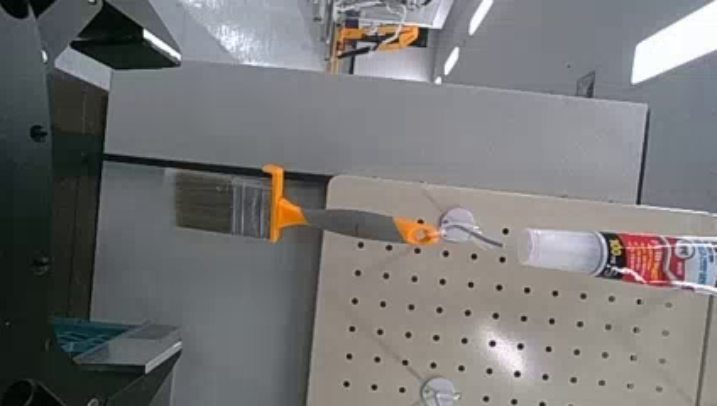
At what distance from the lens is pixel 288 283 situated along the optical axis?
0.403 meters

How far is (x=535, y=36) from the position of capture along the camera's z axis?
209.9 centimetres

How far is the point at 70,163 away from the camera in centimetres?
37.6

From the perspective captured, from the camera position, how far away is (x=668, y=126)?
4.152 ft

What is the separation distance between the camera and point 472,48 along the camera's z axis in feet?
9.546

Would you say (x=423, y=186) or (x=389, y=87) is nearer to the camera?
(x=423, y=186)

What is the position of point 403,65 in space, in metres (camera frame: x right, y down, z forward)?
(0.385, -1.293, 3.322)

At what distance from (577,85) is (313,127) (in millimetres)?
1772

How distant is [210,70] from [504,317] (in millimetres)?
407

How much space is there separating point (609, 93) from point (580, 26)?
1.457 feet

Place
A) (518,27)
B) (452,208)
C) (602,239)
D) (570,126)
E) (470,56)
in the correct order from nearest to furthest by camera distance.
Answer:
(602,239) < (452,208) < (570,126) < (518,27) < (470,56)

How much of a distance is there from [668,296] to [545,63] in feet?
6.409

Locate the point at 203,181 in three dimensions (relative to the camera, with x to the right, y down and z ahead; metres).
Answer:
(-0.132, -0.021, 0.307)

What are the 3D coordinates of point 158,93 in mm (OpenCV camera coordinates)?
(-223, -125, 401)

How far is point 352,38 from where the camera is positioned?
9.566 ft

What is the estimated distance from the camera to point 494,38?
255.2cm

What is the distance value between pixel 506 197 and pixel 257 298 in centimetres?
28.5

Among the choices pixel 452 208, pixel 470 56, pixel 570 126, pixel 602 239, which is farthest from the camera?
pixel 470 56

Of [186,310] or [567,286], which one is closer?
[567,286]

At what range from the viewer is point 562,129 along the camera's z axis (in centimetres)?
39.6

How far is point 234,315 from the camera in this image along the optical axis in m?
0.405

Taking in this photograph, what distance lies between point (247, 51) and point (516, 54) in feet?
5.259
